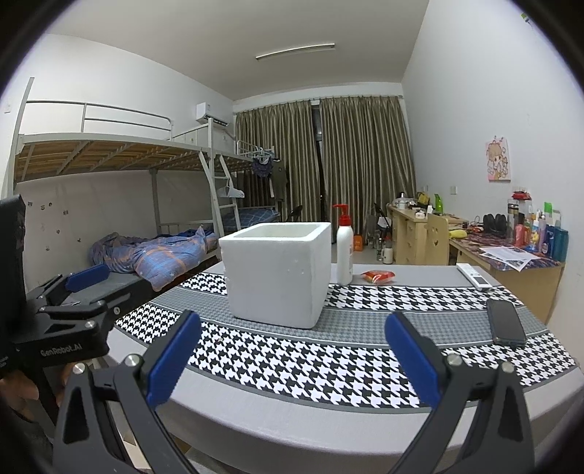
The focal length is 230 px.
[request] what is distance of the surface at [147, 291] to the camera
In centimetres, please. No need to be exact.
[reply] 14
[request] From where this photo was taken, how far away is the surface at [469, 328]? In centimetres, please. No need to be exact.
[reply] 29
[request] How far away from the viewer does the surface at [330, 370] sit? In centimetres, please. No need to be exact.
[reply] 27
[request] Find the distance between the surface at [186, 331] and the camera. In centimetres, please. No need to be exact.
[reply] 9
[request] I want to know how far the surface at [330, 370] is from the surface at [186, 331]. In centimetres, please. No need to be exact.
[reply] 24
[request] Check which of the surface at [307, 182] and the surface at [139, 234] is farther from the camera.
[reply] surface at [307, 182]
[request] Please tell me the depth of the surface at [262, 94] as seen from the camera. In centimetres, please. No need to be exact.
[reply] 376
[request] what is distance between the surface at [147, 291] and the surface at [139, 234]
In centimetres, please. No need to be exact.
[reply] 272
